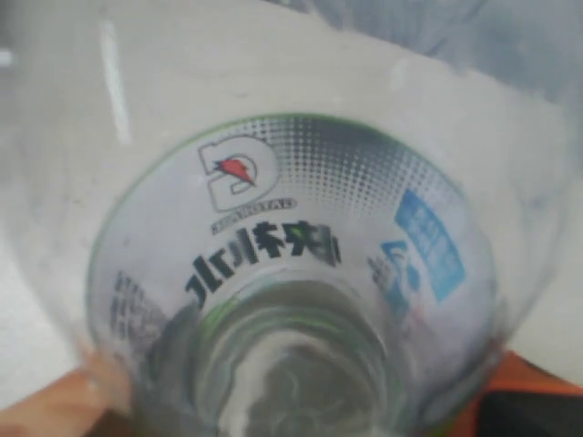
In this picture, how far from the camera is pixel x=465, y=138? Looks like 28.2 centimeters.
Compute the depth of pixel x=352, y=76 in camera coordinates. 30.5 centimeters, roughly.
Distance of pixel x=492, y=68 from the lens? I'd say 30.6 centimeters.
